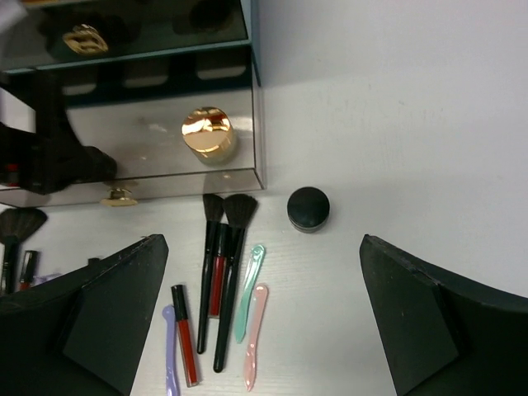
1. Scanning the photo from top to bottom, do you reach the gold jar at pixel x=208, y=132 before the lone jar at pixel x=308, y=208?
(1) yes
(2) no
1
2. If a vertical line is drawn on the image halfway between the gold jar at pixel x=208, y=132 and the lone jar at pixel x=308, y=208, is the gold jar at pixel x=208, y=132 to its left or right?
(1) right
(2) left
2
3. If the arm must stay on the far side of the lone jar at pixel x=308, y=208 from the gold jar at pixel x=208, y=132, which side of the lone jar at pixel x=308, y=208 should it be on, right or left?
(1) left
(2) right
2
